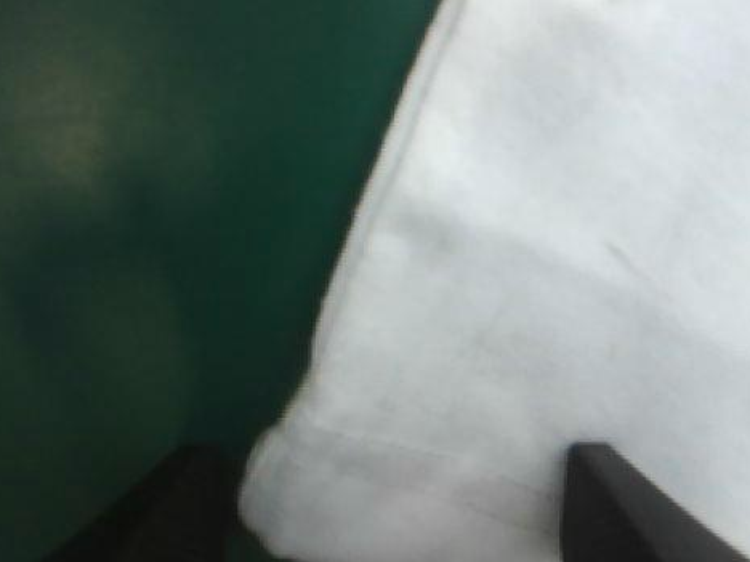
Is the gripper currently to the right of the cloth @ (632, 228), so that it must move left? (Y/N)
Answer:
N
